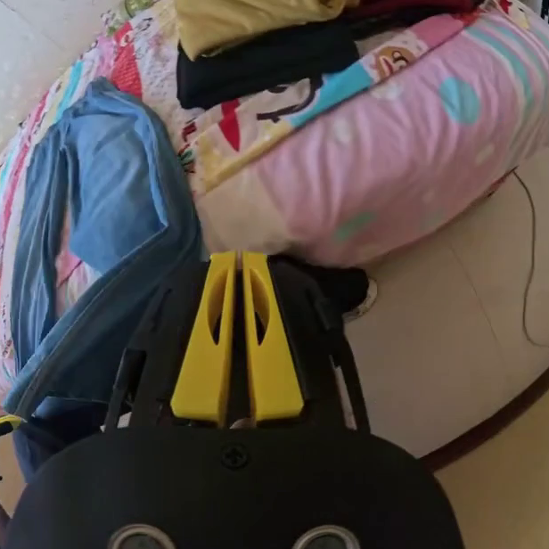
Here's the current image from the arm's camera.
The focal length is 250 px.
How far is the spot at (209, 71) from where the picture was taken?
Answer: Maybe 247 millimetres.
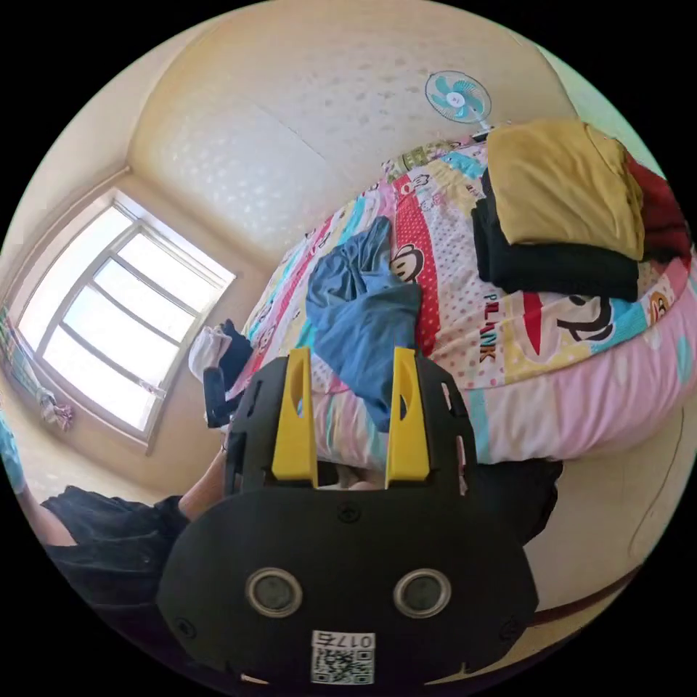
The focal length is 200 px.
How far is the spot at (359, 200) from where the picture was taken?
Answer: Maybe 1126 millimetres.
